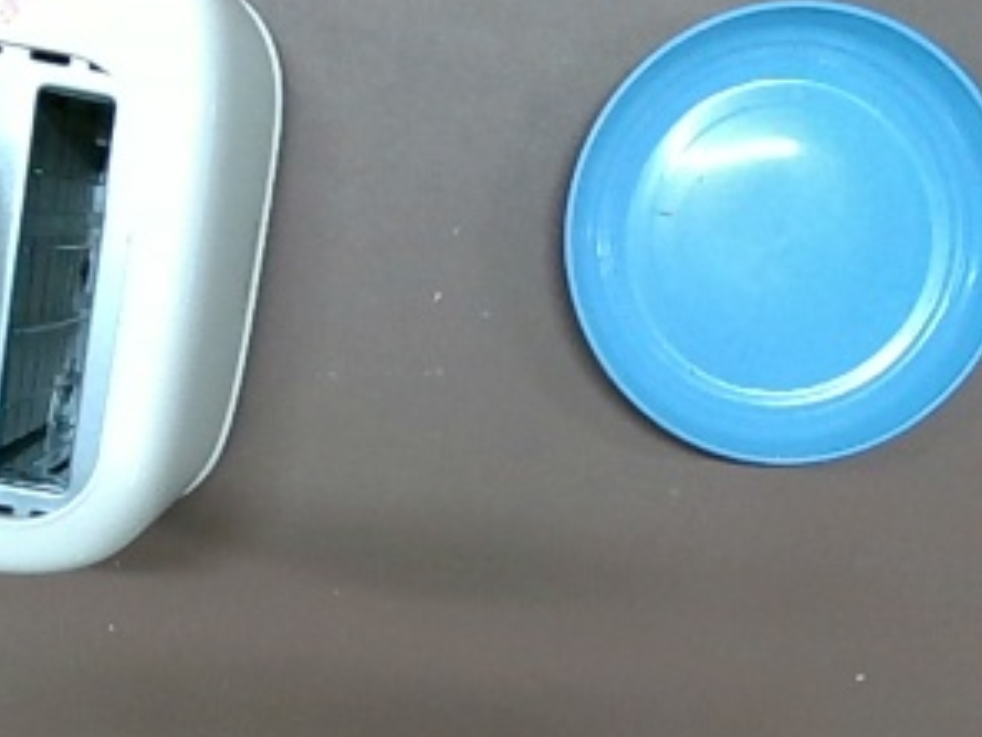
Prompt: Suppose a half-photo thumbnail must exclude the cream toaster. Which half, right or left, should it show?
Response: right

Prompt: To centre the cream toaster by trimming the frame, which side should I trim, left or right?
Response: right

